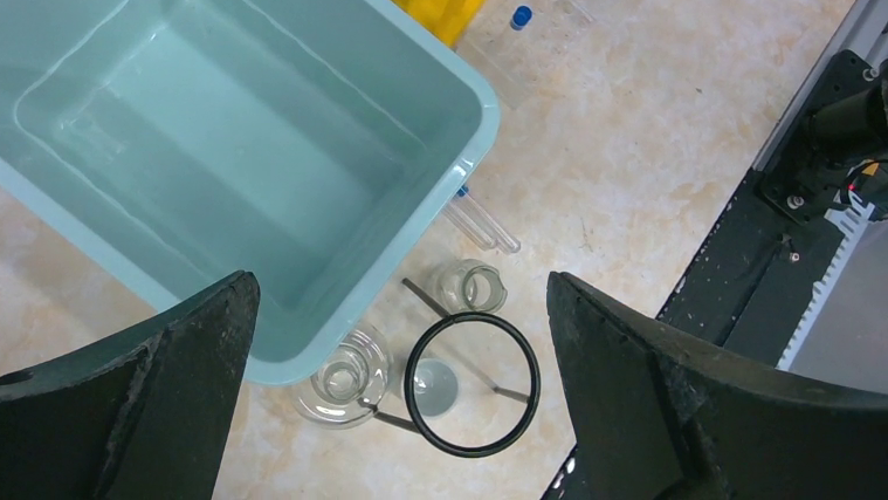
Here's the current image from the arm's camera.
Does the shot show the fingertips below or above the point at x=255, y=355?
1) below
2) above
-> 2)
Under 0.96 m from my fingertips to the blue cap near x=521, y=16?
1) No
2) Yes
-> 2)
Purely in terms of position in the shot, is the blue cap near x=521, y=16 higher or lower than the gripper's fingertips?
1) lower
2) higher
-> 2)
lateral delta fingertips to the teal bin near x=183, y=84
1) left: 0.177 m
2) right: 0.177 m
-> 1)
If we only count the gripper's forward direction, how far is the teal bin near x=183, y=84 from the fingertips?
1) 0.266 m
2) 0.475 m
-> 1)
